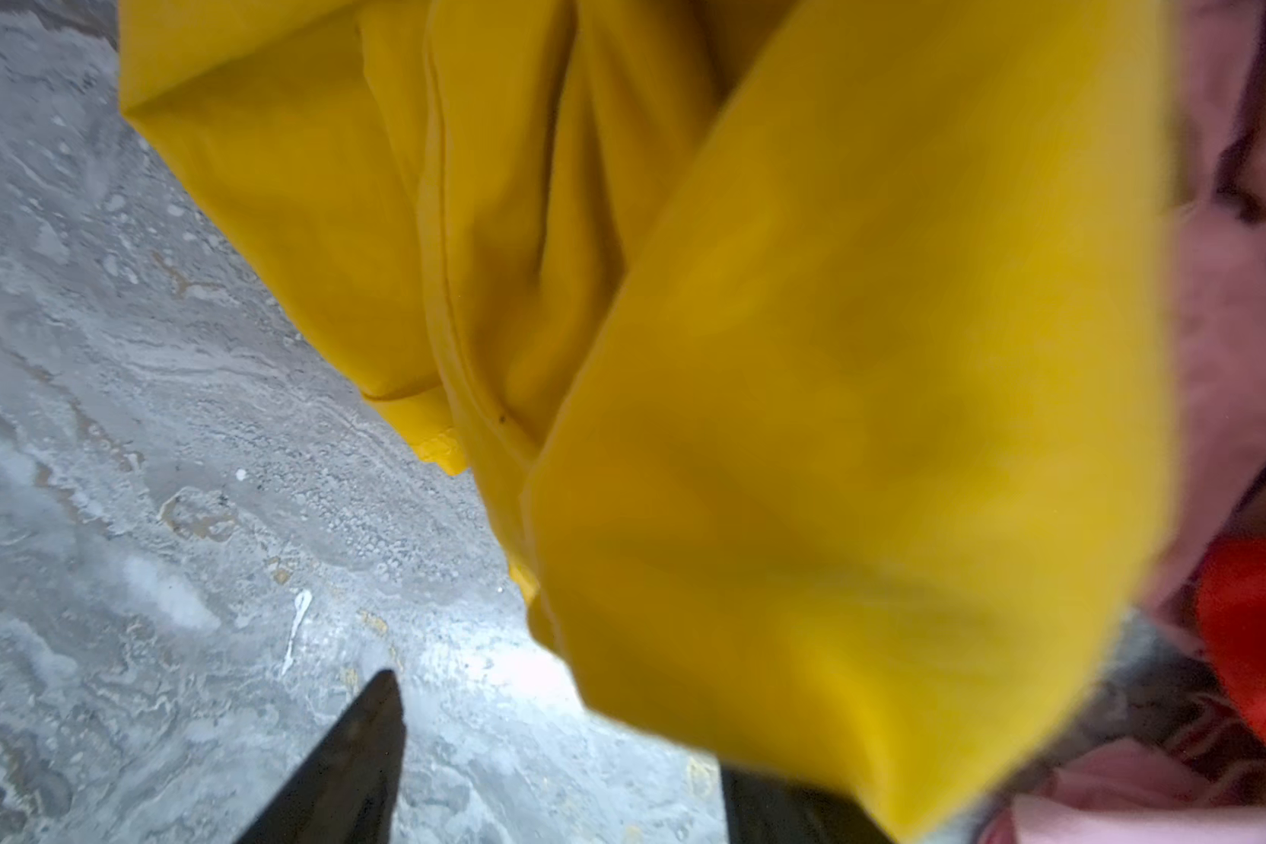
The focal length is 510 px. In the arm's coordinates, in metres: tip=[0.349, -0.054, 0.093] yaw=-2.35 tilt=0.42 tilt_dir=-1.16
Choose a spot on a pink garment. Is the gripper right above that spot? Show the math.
Pink garment: pixel (1137, 781)
Where the gripper would land: (513, 533)
Offset right in the image ~ 0.258 m
Offset up in the image ~ -0.108 m
Image right, in the arm's axes = (cos(yaw), sin(yaw)) = (cos(-2.35), sin(-2.35)) = (-0.703, -0.711)
Image up, in the arm's axes = (-sin(yaw), cos(yaw)) = (0.711, -0.703)
Move = offset right * image right + offset up * image up = 0.258 * (-0.703, -0.711) + (-0.108) * (0.711, -0.703) = (-0.258, -0.108) m
Goal = tip + move = (0.349, -0.054) + (-0.258, -0.108) = (0.091, -0.162) m
Length of the move = sqrt((-0.258)**2 + (-0.108)**2) = 0.280 m
Lined up (within 0.02 m)? 0.280 >= 0.02, so no
